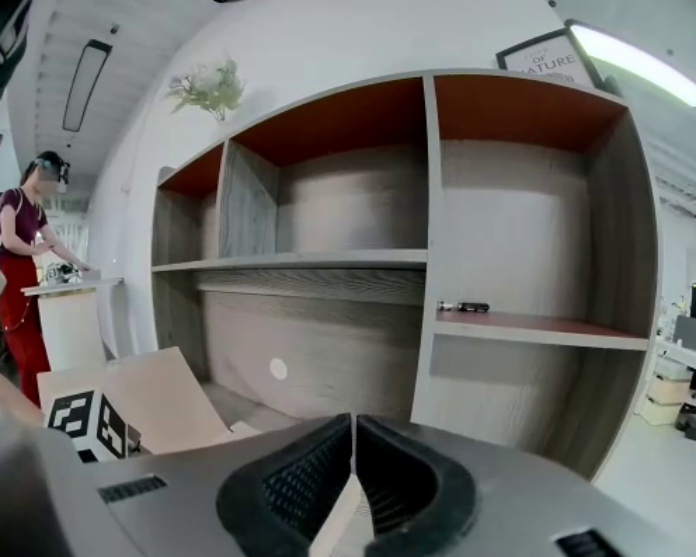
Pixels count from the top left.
Prompt: Calculate the distance from the point at (351, 385) to the point at (184, 444). In inches, please. Use a full sentence.
Response: The point at (184, 444) lies at a distance from the point at (351, 385) of about 13.3 inches.

Prompt: Identify whichever of the point at (261, 249) and the point at (439, 361) lies farther from the camera. Use a full sentence.
Response: From the camera's viewpoint, the farther of the point at (261, 249) and the point at (439, 361) is the point at (261, 249).

Prompt: What is the distance between the camera and the point at (351, 385)? In inches, please. Use a full sentence.
Response: The point at (351, 385) sits 14.1 inches from the camera.

Prompt: Which is the more faraway one, the point at (350, 254) or the point at (192, 159)? Use a full sentence.
Response: Between the point at (350, 254) and the point at (192, 159), the greater distance from the camera belongs to the point at (192, 159).

